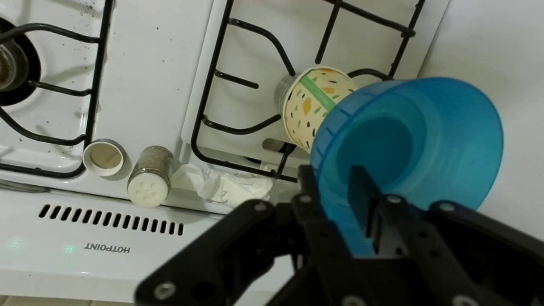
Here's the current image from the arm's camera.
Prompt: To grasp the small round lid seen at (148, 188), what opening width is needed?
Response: approximately 1.5 in

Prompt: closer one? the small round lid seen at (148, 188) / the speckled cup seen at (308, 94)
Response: the speckled cup

